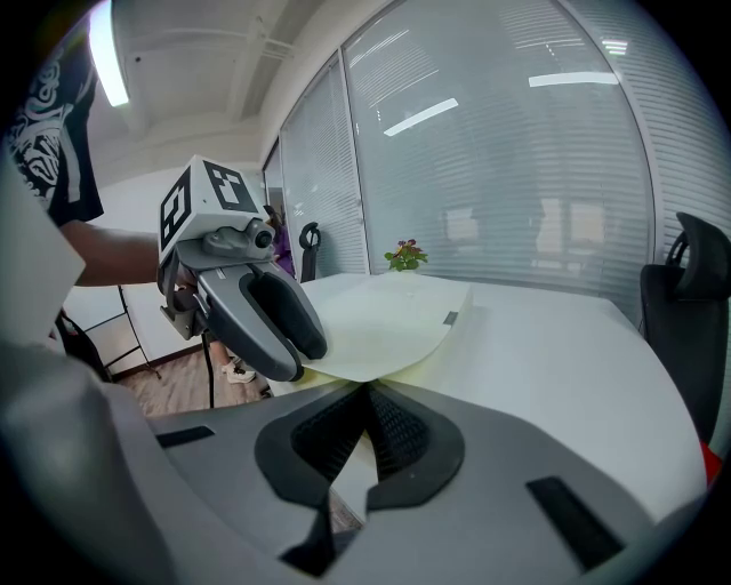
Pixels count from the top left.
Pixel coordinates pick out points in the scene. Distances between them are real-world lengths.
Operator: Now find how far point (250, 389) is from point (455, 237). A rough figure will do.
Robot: Roughly 175cm
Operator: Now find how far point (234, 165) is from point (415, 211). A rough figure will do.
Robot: Roughly 278cm
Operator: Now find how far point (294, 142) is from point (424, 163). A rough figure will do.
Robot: Roughly 133cm
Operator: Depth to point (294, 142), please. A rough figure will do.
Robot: Roughly 115cm
